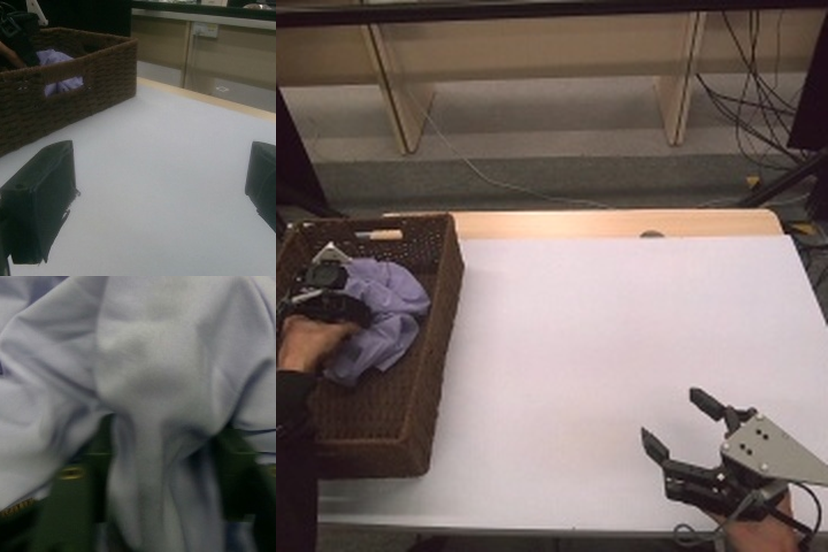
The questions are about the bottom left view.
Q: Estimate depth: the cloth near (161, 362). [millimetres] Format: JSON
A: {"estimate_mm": 87}
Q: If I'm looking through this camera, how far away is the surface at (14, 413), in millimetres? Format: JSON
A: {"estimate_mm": 105}
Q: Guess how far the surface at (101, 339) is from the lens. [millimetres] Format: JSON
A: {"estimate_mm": 93}
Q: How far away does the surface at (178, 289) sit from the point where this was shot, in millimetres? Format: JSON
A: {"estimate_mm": 89}
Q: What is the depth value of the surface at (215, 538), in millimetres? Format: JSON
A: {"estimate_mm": 93}
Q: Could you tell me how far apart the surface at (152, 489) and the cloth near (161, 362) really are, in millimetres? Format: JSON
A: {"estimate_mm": 45}
